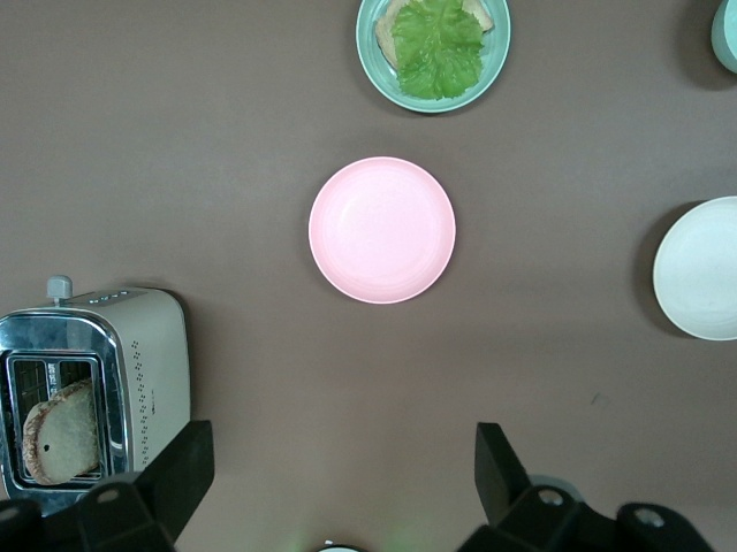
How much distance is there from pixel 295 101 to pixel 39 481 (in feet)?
1.776

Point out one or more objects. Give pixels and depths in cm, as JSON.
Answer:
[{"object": "pink plate", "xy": [381, 230], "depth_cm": 62.8}]

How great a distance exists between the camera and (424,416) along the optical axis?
670 mm

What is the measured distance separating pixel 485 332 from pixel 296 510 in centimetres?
40.5

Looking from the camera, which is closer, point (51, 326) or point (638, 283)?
point (51, 326)

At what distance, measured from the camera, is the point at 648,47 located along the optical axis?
0.588 m

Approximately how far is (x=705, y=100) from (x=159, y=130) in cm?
74.6

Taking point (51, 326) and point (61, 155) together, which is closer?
point (51, 326)

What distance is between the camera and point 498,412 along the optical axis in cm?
66.6

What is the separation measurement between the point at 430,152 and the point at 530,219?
16.9 centimetres

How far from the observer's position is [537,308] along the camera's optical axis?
0.642 meters

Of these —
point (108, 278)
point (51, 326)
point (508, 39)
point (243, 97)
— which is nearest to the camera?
point (51, 326)

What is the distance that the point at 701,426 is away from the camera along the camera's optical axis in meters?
0.662

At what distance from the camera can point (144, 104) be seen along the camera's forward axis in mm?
613

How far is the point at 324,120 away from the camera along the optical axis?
61.2 centimetres

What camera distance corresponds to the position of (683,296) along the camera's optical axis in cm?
61.5

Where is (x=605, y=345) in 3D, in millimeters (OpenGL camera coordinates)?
(340, -94, -648)

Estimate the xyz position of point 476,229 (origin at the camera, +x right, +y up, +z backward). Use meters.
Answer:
(0.147, 0.073, -0.629)
